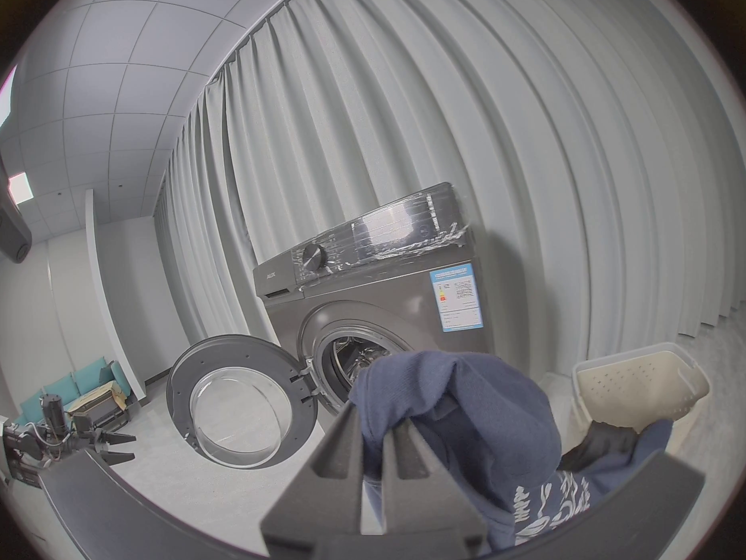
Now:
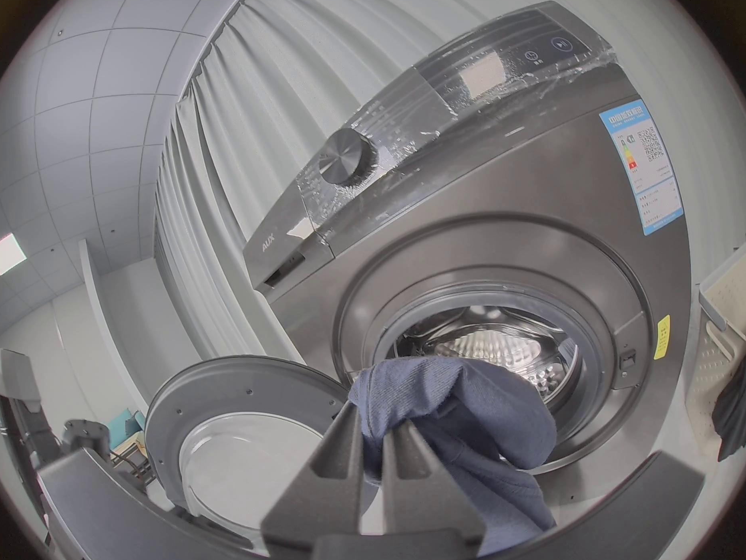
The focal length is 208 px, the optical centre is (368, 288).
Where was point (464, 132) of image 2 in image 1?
[363, 267]
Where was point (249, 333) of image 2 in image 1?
[238, 312]
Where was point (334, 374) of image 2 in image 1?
[295, 355]
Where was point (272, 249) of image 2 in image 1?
[273, 280]
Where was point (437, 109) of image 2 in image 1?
[354, 253]
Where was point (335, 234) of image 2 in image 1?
[306, 288]
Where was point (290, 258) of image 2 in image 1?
[281, 290]
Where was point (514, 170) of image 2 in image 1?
[380, 289]
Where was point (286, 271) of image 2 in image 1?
[278, 293]
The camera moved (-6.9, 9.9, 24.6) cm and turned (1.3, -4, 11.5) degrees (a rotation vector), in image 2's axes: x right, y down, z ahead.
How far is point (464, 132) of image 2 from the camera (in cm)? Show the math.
In image 1: (363, 267)
Lens distortion: too large to triangulate
Estimated depth ≈ 13.7 cm
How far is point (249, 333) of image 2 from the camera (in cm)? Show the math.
In image 1: (238, 312)
Lens distortion: too large to triangulate
Estimated depth ≈ 116.0 cm
